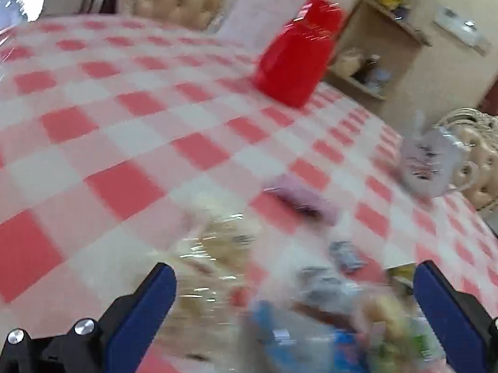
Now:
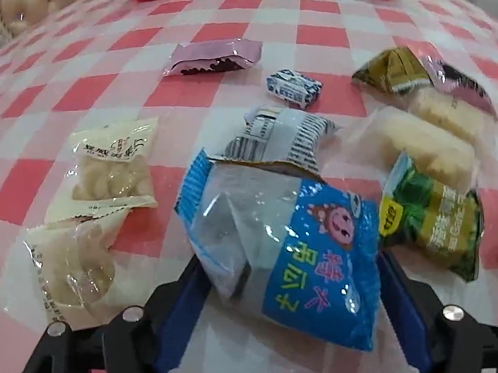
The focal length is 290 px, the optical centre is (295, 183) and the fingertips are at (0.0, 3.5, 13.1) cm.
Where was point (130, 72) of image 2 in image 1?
[239, 163]
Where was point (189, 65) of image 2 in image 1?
[287, 196]
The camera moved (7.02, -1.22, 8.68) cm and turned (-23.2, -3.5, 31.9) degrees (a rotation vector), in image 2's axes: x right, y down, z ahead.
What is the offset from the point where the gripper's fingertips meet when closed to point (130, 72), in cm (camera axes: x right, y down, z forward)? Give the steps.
Match in image 1: (239, 163)
Lens distortion: too large to triangulate
Depth ≈ 22.5 cm
Right of the camera ≈ -15.5 cm
Down from the camera ≈ -10.5 cm
Offset = (right, down, depth) - fingertips = (-15.5, -10.5, 22.5) - (0.0, 3.5, 13.1) = (-15.5, -14.0, 9.4) cm
Between the fingers? no
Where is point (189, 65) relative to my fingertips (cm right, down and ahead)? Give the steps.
Match in image 1: (287, 196)
Lens distortion: too large to triangulate
Depth ≈ 21.0 cm
Right of the camera ≈ -8.6 cm
Down from the camera ≈ -9.6 cm
Offset = (right, down, depth) - fingertips = (-8.6, -9.6, 21.0) - (0.0, 3.5, 13.1) = (-8.6, -13.1, 7.9) cm
Between the fingers? no
